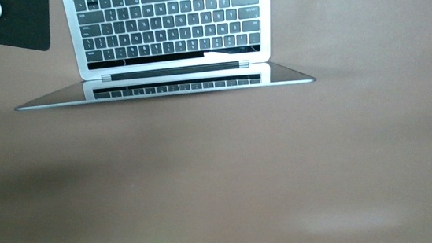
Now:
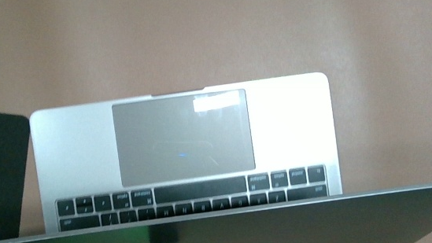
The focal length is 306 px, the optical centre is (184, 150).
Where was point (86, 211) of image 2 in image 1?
[94, 7]
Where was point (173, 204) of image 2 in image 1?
[153, 4]
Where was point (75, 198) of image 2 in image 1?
out of view
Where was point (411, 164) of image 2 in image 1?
out of view
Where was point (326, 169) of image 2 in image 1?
out of view
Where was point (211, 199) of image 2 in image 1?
[179, 0]
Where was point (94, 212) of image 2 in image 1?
[99, 8]
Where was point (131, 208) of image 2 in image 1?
[124, 5]
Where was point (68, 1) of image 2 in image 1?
out of view
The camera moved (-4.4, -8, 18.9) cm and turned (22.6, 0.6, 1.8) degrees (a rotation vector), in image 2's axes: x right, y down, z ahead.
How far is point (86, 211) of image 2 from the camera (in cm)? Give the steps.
Match in image 1: (94, 7)
Lens distortion: small
With the camera's turn undone = (94, 7) rotated by (-22.6, -0.6, -1.8) degrees = (97, 139)
Disparity in y = 139 - 211 = -72 px
Pixels from centre = 139 - 150 = -11 px
Depth = (focal length × move down - pixels from centre × move ahead) / disparity = (306 × (-8) - (-11) × 18.9) / (-72) = (-2448 - (-207.9)) / (-72) = -2240.1 / (-72) = 31.1 cm
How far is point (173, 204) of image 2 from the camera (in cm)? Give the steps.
Match in image 1: (153, 4)
Lens distortion: small
With the camera's turn undone = (153, 4) rotated by (-22.6, -0.6, -1.8) degrees = (151, 135)
Disparity in y = 135 - 204 = -69 px
Pixels from centre = 135 - 150 = -15 px
Depth = (focal length × move down - pixels from centre × move ahead) / disparity = (306 × (-8) - (-15) × 18.9) / (-69) = (-2448 - (-283.5)) / (-69) = -2164.5 / (-69) = 31.4 cm
